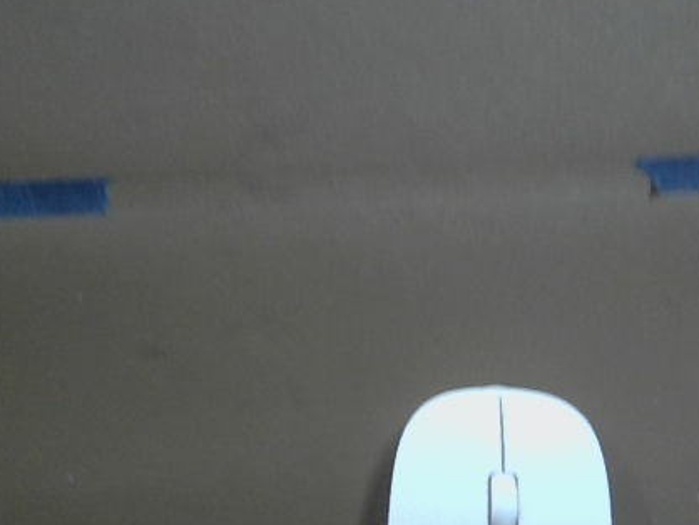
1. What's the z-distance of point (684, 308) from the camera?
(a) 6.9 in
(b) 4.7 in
a
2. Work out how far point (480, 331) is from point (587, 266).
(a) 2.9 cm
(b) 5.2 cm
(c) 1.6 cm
a
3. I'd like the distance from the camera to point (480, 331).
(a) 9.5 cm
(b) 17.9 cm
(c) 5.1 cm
b
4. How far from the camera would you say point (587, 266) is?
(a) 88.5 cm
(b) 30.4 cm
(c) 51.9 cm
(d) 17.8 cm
d
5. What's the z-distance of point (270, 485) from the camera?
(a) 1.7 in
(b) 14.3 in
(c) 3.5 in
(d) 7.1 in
d
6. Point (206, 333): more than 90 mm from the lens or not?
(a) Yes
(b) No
a
